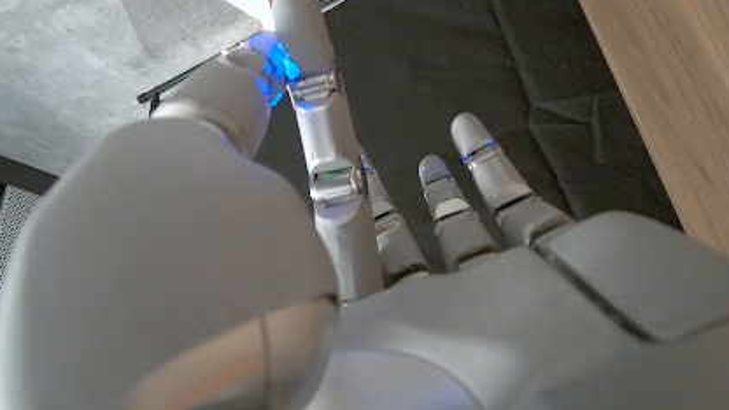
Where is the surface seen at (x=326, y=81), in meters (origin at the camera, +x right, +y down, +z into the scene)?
(-0.012, -0.036, 0.121)

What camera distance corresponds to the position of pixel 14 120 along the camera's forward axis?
39.79 inches

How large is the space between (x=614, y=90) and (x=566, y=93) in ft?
0.186

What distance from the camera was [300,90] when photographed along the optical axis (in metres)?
0.120

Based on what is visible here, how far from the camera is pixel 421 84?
647mm

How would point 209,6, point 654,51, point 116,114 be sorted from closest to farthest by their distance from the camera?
point 654,51 < point 209,6 < point 116,114

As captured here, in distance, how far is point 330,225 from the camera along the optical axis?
11.6 centimetres

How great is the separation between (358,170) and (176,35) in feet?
2.981

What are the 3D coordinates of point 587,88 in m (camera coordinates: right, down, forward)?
(0.312, -0.151, 0.551)

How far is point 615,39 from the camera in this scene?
456 mm

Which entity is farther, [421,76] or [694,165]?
[421,76]

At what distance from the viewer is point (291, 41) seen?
11.8cm

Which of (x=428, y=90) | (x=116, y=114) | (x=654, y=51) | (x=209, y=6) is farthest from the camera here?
(x=116, y=114)

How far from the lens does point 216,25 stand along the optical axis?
0.839 meters

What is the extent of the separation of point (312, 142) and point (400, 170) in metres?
0.499

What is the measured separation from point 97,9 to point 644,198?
3.276 ft

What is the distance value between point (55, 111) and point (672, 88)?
1.286 m

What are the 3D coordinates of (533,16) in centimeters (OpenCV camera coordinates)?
(26.5, -27.3, 60.9)

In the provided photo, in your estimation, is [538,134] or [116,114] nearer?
[538,134]

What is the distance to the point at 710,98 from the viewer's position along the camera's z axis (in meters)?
0.322

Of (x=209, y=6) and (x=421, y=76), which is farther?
(x=209, y=6)

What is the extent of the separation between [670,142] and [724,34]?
135 mm

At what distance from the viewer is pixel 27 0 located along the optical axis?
0.726 m
